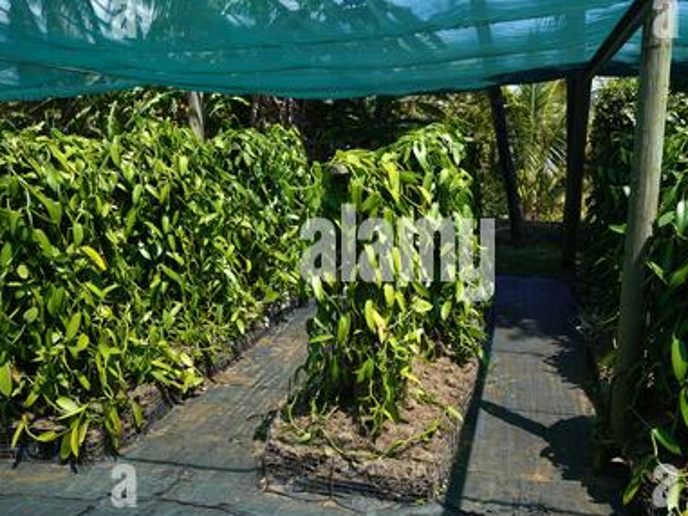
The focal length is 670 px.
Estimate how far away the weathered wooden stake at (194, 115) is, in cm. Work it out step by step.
Opposite edges: (195, 91), (198, 139)
True span ~ 31.2 cm
Span in pixels = sqrt((198 - 195)**2 + (139 - 91)**2) = 48 px
Distance = focal length * true span / span in pixels = 670 * 31.2 / 48 = 435.5 cm
